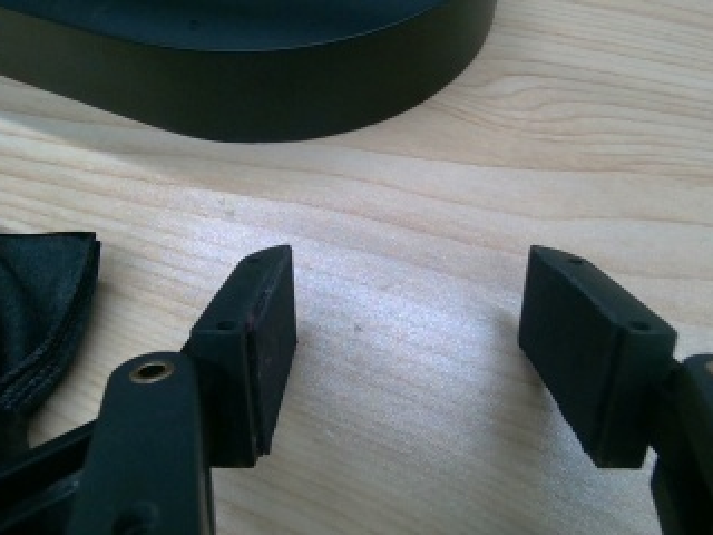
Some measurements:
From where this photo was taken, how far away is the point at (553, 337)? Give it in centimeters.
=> Approximately 8.1 centimeters.
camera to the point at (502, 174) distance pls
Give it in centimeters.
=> 13.2 centimeters from the camera.
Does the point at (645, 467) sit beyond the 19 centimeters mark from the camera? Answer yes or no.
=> No.
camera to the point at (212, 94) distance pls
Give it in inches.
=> It's 4.8 inches away.
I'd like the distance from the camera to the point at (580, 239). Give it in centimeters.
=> Roughly 12.2 centimeters from the viewpoint.
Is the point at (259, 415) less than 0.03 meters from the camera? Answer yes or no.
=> No.
